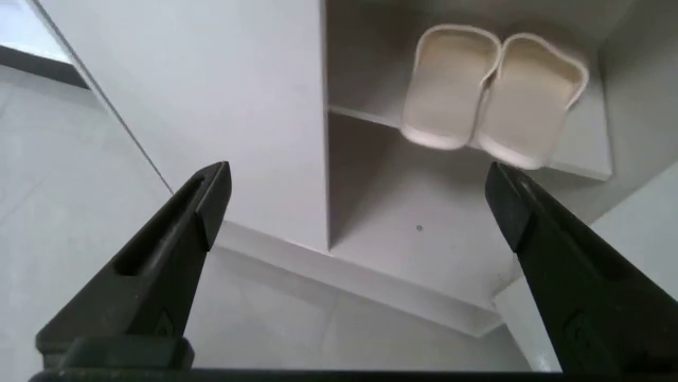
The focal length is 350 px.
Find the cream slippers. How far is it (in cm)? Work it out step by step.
Location: (493, 96)
Edges: (413, 75), (568, 110)
Span in pixels = sqrt((568 - 413)**2 + (110 - 75)**2) = 159 px
Actual span ~ 16.3 cm
Distance = focal length * actual span / span in pixels = 350 * 16.3 / 159 = 35.9 cm
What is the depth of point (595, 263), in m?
0.083
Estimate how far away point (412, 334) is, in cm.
60.5
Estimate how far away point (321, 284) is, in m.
0.650
